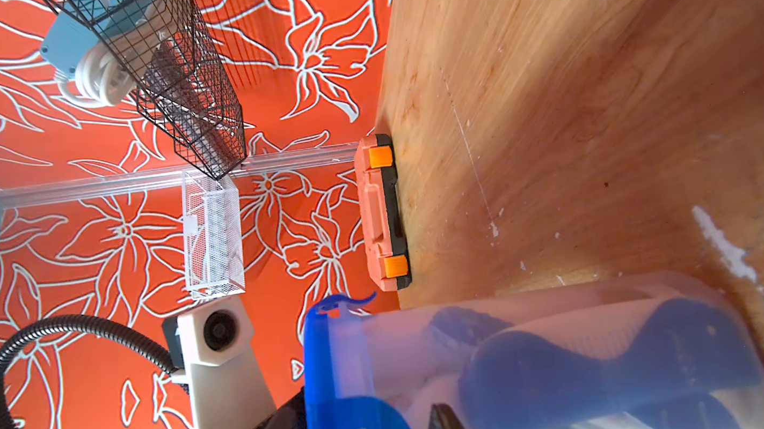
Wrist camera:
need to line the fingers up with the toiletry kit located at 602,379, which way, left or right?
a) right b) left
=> a)
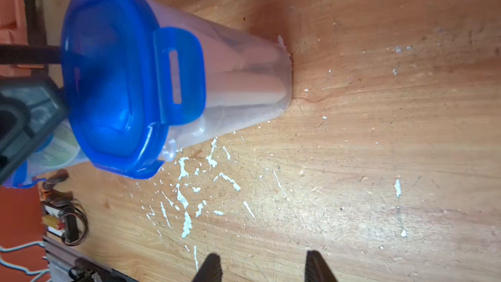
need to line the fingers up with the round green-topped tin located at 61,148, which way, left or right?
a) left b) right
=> a)
